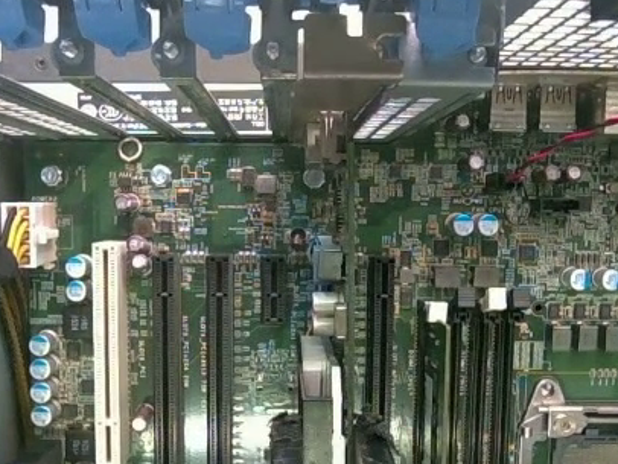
Question: How far does the camera sit from point (466,177)? Round it.
Answer: 9 inches.

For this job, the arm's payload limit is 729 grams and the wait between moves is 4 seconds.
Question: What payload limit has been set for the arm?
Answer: The arm's payload limit is 729 grams.

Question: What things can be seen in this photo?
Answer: There is a green circuit board with black and white slots, capacitors, an upright card with a metal bracket, blue plastic clips, a white power connector and some wires.

Question: Estimate the real-world distance between the motherboard located at (525,228) and the CPU socket located at (608,449). Round it.
Answer: 4 inches.

Question: What's the depth to the motherboard located at (525,228)? Round it.
Answer: 9 inches.

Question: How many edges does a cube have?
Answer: Twelve edges

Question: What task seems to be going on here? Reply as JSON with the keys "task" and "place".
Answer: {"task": "inserting or removing an expansion card", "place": "inside an open computer case"}

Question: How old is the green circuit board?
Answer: The photo doesn't show how old the board is, so I can't tell.

Question: i need the depth for point (84,315)
Round it.
Answer: 9 inches.

